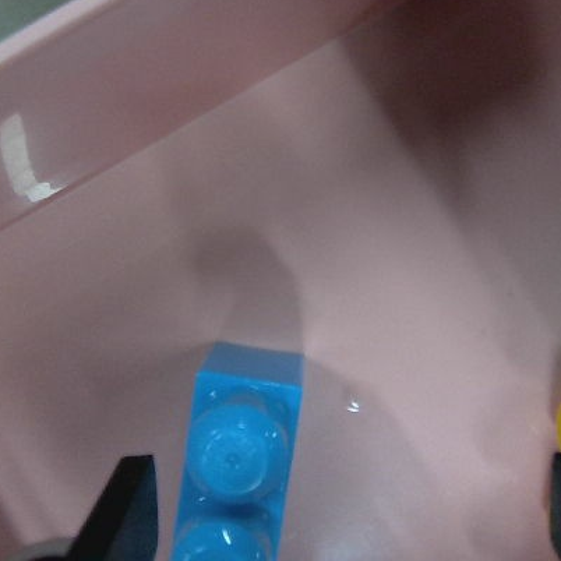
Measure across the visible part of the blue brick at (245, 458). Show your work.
Physical size ≈ 2.9 cm
Endpoints: (186, 450), (289, 464)
Size in the image = √((289 − 186)² + (464 − 450)²) = 104 px
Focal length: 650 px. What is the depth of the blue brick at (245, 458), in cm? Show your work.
Depth = focal length × physical size / size in the image = 650 × 2.9 / 104 = 18.1 cm
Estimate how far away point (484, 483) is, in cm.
23.1
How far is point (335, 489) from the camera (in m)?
0.231
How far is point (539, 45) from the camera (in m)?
0.224
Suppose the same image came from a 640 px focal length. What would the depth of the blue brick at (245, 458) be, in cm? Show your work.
Depth = focal length × physical size / size in the image = 640 × 2.9 / 104 = 17.8 cm
